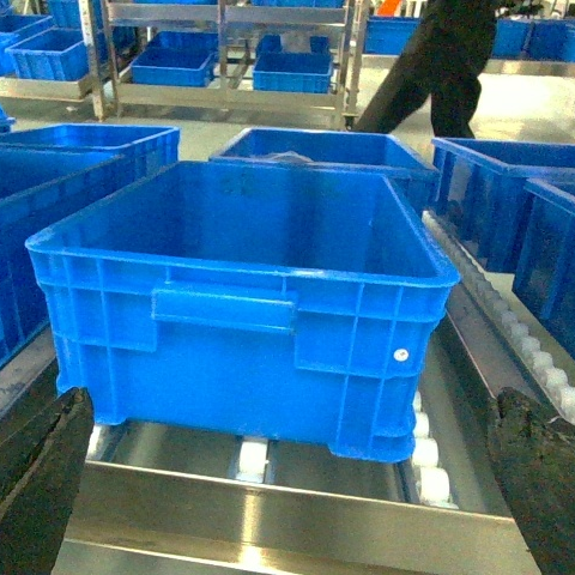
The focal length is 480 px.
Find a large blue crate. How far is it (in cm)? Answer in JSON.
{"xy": [264, 310], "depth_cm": 32.7}
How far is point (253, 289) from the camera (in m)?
0.34
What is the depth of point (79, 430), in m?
0.09
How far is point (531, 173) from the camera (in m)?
0.71
